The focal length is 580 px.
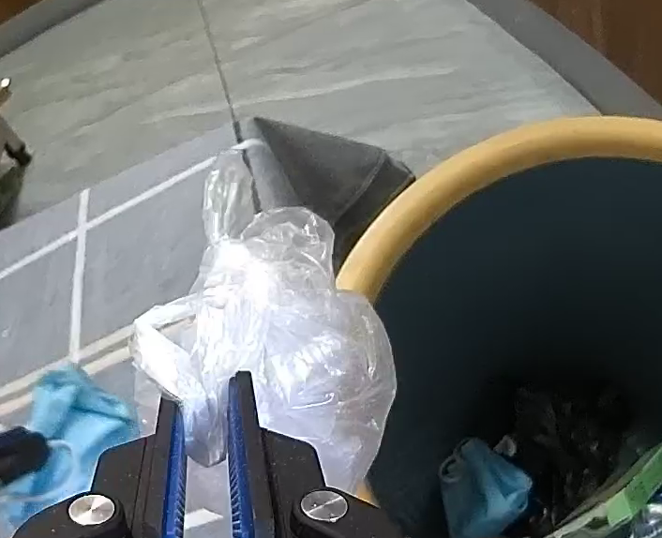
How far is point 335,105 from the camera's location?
0.796 metres

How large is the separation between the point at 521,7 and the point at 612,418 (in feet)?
1.819

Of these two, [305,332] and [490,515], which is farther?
[490,515]

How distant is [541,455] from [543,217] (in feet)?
0.531

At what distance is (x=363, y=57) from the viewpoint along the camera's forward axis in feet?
2.814

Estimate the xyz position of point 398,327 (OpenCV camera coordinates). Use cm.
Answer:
(3.3, 2.8, 27.9)

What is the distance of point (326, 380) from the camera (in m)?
0.139

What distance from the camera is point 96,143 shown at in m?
0.936

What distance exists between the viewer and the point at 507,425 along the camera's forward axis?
0.378 meters

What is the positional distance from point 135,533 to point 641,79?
594mm

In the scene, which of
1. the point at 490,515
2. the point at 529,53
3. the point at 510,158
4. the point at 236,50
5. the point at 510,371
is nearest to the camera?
the point at 510,158

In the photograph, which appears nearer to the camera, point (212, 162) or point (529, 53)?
point (212, 162)

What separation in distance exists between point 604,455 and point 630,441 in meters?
0.035

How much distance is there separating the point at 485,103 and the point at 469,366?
0.463 metres

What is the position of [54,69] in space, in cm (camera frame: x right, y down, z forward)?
(-65.8, -49.4, 123.9)

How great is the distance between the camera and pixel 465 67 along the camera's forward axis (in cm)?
76.7

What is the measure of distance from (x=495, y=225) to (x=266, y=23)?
0.879 meters

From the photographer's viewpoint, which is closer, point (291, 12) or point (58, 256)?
point (58, 256)

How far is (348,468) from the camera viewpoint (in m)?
0.143

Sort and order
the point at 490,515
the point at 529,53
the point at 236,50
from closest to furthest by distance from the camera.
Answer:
the point at 490,515 → the point at 529,53 → the point at 236,50

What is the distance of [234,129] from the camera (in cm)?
41.4

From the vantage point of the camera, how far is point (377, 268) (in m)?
0.261

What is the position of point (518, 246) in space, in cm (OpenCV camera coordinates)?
(10.4, -1.2, 30.9)
